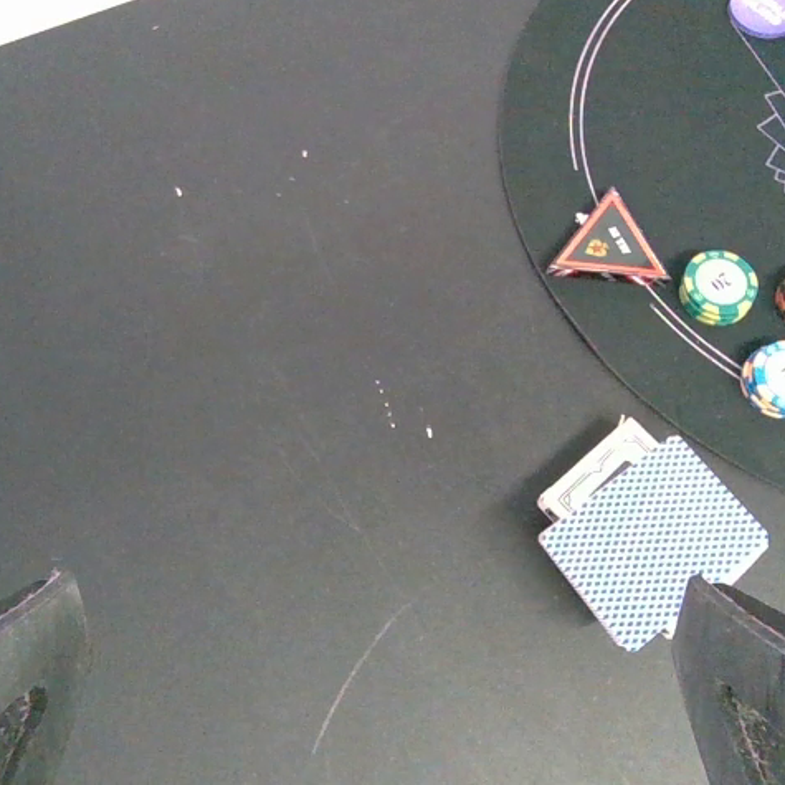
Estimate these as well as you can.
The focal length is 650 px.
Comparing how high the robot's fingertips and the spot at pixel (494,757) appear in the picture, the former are higher.
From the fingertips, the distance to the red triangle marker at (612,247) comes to 332mm.
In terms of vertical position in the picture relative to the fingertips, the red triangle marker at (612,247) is further up.
